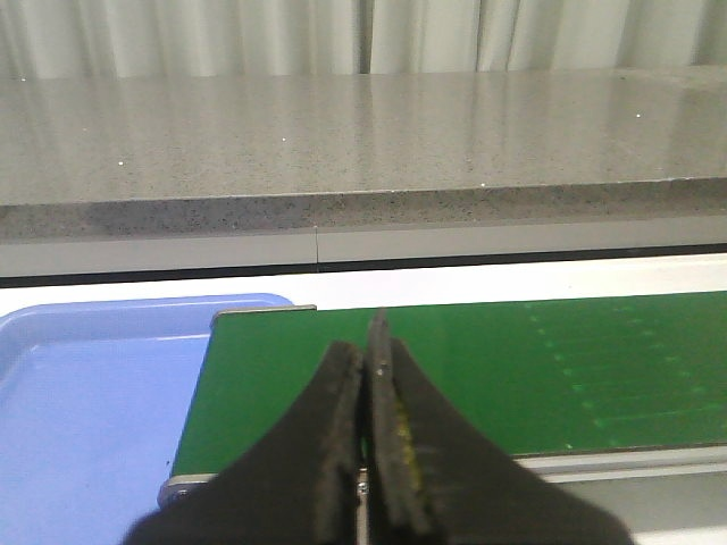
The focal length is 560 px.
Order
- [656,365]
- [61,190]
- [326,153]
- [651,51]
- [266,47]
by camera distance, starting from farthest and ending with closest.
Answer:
[651,51] → [266,47] → [326,153] → [61,190] → [656,365]

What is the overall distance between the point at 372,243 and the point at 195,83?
60.3 cm

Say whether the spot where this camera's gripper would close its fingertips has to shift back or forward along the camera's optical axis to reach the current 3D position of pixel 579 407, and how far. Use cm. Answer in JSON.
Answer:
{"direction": "forward", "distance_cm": 22.2}

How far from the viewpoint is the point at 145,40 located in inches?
41.43

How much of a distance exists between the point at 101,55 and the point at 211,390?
36.55 inches

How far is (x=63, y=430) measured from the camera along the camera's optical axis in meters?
0.41

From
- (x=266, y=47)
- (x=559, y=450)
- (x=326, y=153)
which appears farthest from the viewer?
(x=266, y=47)

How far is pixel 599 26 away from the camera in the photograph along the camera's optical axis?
1115 millimetres

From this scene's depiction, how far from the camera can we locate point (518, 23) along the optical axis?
1.09 metres

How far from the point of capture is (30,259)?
57.8 centimetres

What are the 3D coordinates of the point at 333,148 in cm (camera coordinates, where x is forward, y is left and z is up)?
(70.6, 3.9, 12.8)

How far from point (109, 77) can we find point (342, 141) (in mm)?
592

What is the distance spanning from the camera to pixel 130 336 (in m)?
0.50

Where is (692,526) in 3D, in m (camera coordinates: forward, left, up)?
(0.351, -0.204, -0.172)

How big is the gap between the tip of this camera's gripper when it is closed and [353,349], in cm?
1.6

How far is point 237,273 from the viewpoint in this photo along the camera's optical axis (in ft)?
2.01

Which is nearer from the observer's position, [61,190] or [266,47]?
[61,190]

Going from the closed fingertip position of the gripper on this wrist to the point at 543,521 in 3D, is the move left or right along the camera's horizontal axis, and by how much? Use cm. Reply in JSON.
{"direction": "right", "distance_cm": 1.7}

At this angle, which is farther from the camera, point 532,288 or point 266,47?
point 266,47

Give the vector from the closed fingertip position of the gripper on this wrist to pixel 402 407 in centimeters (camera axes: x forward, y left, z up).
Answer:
(-3.3, -0.6, 1.0)

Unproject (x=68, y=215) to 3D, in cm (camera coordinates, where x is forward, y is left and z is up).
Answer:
(55.8, 29.2, 3.4)

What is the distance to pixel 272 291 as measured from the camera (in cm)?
58.4

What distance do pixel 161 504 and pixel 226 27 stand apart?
946 mm

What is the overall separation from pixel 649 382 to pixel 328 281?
333mm

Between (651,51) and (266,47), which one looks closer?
(266,47)

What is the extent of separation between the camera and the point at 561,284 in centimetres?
60.3

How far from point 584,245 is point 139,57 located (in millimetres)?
875
